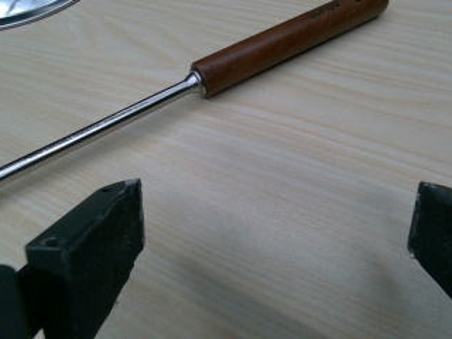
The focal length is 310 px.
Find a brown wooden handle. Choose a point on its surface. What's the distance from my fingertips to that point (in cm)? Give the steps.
Where the fingertips would meet: pixel (269, 193), depth ≈ 11.2 cm
Brown wooden handle: pixel (267, 48), depth ≈ 15.5 cm
Ahead = object depth − fingertip depth = 15.5 − 11.2 = 4.3 cm
Right of the fingertips ≈ 0.3 cm
Down from the fingertips ≈ -7.0 cm
Straight-line distance = √(ahead² + right² + down²) = √(4.3² + 0.3² + (-7.0)²) = 8.2 cm
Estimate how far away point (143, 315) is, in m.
0.10
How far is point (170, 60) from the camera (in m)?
0.17
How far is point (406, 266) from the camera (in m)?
0.11
